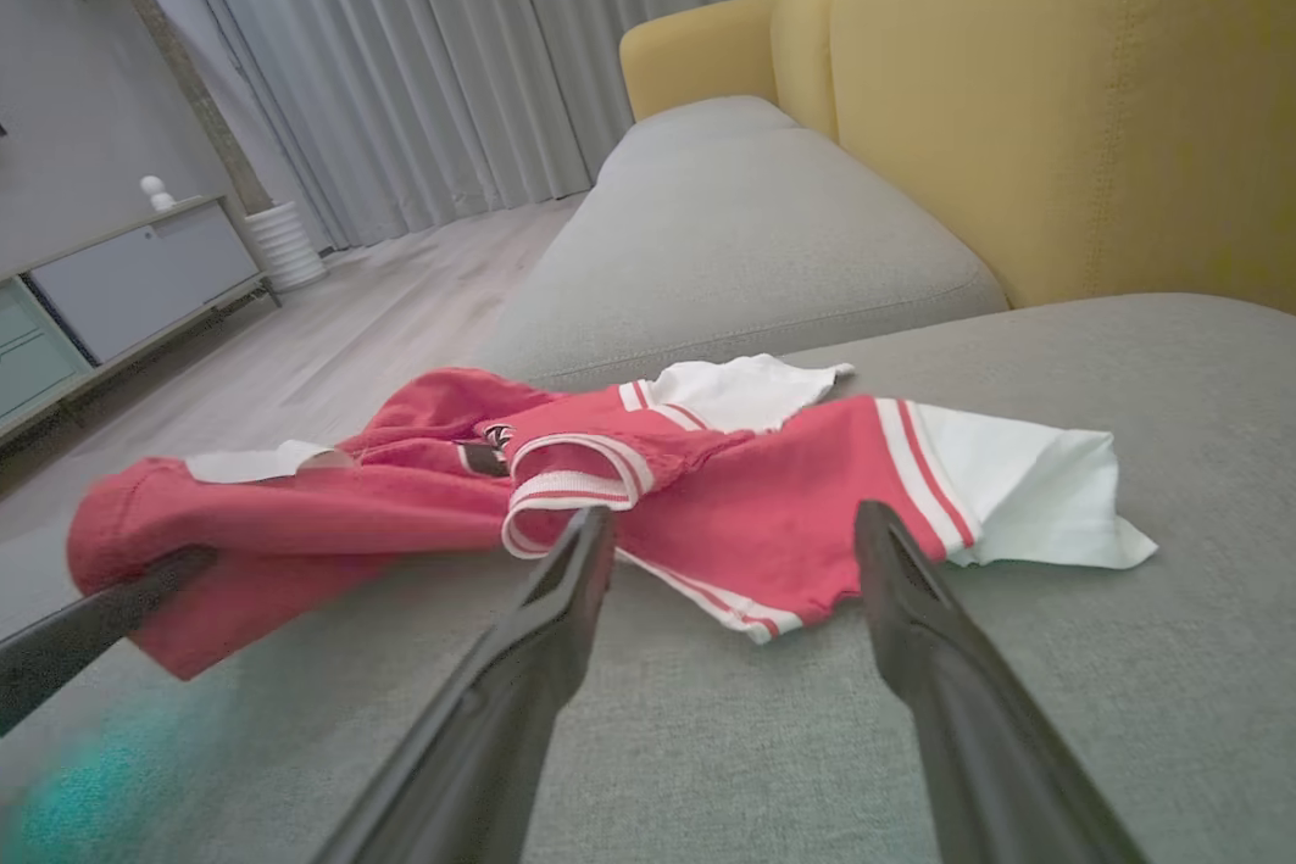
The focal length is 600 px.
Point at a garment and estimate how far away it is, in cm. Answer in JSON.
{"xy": [735, 485], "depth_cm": 24.9}
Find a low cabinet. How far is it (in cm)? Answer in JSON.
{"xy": [89, 291], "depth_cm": 183.1}
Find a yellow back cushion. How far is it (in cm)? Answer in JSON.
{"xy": [1103, 133], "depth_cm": 45.2}
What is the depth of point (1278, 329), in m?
0.342
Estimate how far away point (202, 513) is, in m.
0.212
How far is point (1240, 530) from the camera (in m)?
0.218
